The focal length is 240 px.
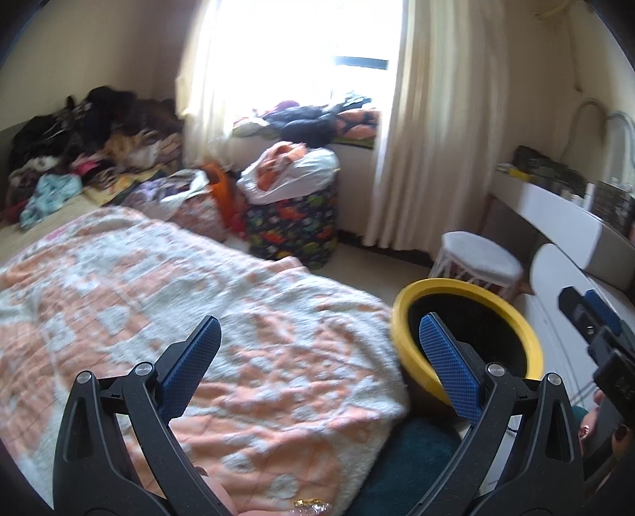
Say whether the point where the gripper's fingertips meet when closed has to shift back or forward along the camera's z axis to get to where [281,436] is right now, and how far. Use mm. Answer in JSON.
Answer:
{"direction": "forward", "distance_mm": 39}

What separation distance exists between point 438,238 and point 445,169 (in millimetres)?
408

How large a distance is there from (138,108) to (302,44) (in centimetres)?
151.7

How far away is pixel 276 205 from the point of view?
1.14 metres

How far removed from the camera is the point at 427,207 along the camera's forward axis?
1263 millimetres

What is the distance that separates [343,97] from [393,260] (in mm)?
1154

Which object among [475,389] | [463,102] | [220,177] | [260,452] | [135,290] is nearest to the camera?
[475,389]

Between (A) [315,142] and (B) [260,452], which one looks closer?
(B) [260,452]

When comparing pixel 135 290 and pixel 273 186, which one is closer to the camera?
pixel 135 290

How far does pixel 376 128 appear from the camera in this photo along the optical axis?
1.26 meters

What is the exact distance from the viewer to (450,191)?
1.16 meters

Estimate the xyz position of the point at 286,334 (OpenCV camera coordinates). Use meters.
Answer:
(-0.038, 0.101, 0.291)

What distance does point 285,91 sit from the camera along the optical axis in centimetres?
174.1

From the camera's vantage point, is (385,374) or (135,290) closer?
(385,374)

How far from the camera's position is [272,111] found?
155.5cm

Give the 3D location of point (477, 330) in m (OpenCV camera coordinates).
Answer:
(0.311, 0.151, 0.382)

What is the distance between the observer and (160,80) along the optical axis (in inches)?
58.87

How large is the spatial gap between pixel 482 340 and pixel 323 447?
371 millimetres

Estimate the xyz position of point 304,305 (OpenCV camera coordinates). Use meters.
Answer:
(-0.017, 0.075, 0.345)

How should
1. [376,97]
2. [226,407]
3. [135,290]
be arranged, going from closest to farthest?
1. [226,407]
2. [135,290]
3. [376,97]

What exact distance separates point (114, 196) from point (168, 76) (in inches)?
49.82

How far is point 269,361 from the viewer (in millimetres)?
253

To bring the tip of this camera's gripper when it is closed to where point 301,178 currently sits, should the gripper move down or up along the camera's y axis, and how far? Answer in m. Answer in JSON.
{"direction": "up", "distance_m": 0.370}

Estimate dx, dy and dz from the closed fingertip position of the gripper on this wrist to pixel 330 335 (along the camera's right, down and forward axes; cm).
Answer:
(1.8, 7.2, 17.3)

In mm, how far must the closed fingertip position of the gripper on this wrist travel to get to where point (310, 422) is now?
143

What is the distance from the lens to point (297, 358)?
261 mm

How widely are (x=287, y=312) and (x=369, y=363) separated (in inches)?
5.14
